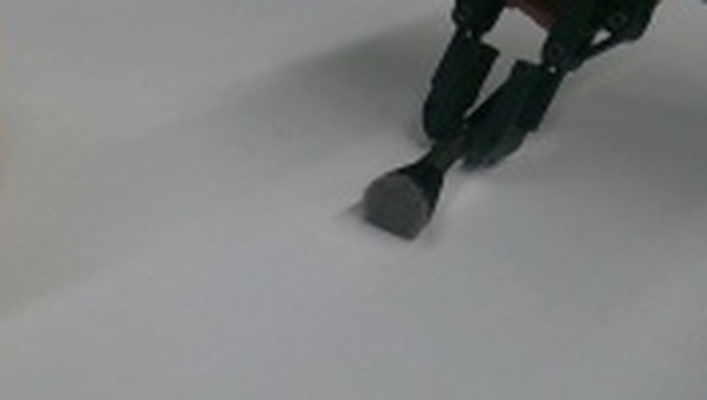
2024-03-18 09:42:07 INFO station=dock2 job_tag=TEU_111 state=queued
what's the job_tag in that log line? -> TEU_111
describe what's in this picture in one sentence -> A dark robot gripper is at a small dark object with a flared, greyish rounded end, over a plain pale surface.
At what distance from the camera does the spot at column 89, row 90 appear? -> 344mm.
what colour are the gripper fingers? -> The gripper fingers are black.
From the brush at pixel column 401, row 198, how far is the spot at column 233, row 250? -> 62mm.
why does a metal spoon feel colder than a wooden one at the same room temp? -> Metal conducts heat away from your skin faster than wood does.
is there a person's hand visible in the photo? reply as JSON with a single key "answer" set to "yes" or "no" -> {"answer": "no"}
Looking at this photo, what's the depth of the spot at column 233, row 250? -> 276mm.
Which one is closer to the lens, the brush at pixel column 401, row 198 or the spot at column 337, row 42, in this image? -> The brush at pixel column 401, row 198.
